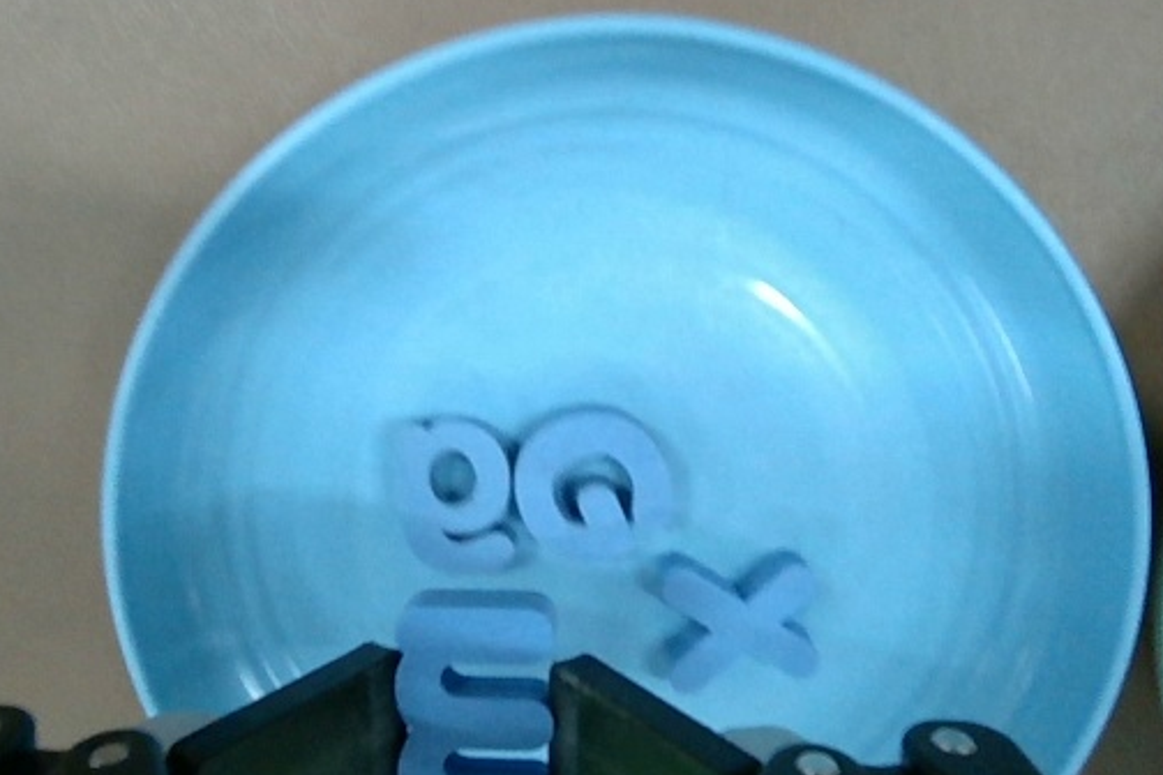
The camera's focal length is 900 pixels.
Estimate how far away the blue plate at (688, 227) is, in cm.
16.5
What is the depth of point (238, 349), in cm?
17.9
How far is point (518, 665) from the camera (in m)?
0.133
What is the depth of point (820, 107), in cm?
16.2
